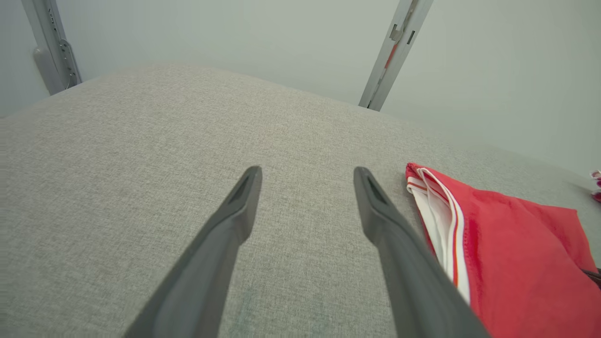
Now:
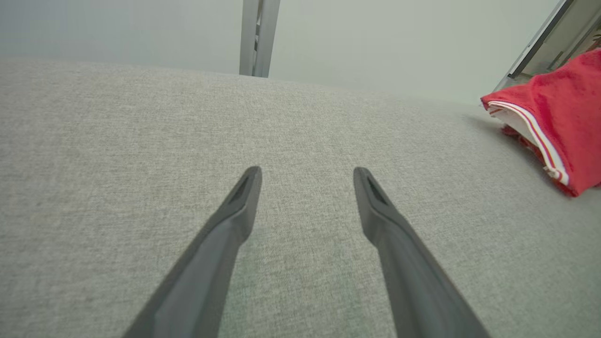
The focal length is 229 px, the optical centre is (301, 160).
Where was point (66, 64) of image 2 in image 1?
[287, 88]
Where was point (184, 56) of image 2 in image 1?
[323, 89]
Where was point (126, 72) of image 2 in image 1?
[318, 98]
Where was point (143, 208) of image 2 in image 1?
[350, 163]
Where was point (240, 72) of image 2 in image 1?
[358, 107]
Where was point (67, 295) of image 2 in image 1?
[330, 183]
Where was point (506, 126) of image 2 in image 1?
[597, 192]
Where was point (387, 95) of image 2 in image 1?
[487, 144]
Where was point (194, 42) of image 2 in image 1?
[333, 81]
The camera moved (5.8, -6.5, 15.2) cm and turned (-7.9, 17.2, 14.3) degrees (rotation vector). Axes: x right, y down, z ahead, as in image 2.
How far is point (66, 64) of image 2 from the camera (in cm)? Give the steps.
Match in image 1: (287, 88)
Lens distortion: too large to triangulate
Depth ≈ 22.4 cm
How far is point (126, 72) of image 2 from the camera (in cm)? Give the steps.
Match in image 1: (318, 98)
Lens distortion: too large to triangulate
Depth ≈ 23.3 cm
